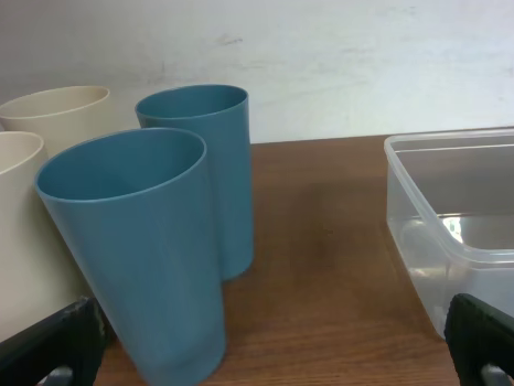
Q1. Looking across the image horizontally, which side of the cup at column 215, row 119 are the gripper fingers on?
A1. right

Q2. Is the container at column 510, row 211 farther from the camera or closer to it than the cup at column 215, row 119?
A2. farther

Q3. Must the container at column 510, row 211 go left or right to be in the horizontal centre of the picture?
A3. left

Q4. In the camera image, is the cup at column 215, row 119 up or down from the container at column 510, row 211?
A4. up

